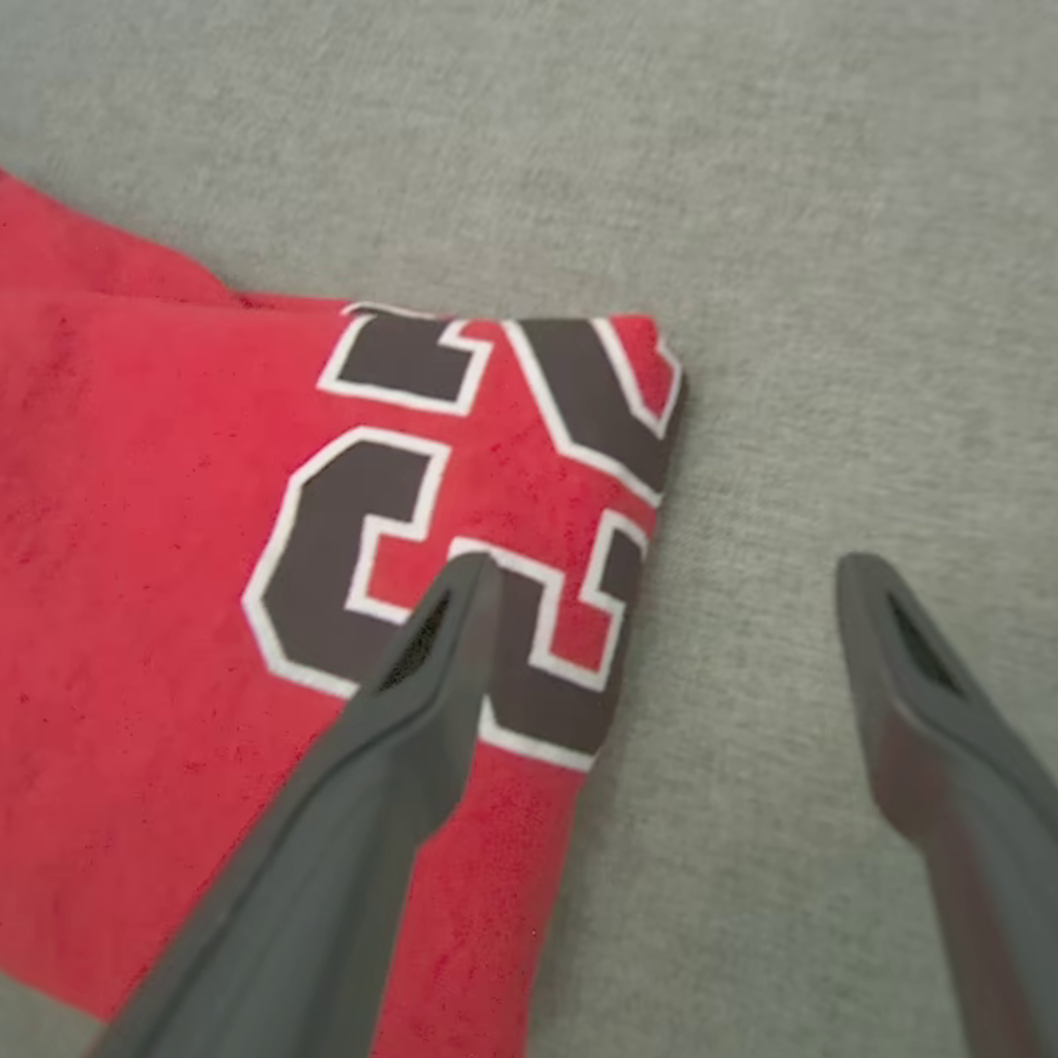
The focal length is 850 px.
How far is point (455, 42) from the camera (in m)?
0.217
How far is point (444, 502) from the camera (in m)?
0.142
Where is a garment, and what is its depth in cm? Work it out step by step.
Location: (33, 500)
Opposite edges: (1, 969), (194, 264)
Span in the image = √((194 − 1)² + (969 − 264)²) = 731 px
Actual span ≈ 14.2 cm
Depth = focal length × actual span ÷ span in the image = 850 × 14.2 ÷ 731 = 16.5 cm
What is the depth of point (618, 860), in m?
0.163
